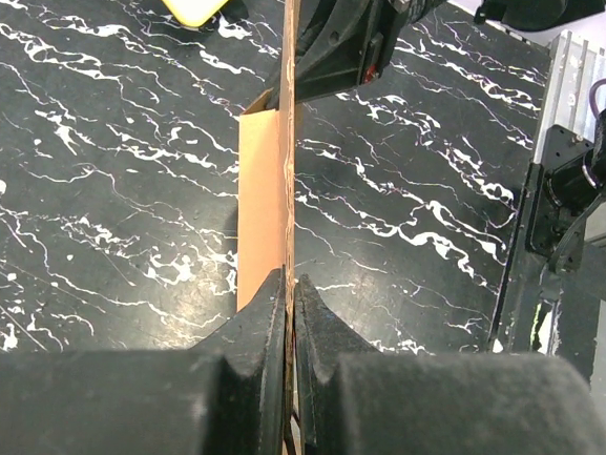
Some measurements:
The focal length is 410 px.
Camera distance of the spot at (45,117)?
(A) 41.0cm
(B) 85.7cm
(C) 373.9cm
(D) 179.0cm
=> (A)
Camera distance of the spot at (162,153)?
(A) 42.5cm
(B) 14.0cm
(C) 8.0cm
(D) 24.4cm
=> (A)
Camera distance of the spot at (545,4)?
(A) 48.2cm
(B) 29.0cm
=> (B)
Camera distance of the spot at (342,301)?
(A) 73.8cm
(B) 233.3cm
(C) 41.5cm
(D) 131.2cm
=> (C)
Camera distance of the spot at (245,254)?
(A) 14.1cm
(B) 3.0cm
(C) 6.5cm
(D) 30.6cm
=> (D)
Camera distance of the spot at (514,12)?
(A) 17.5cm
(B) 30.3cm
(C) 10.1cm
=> (B)
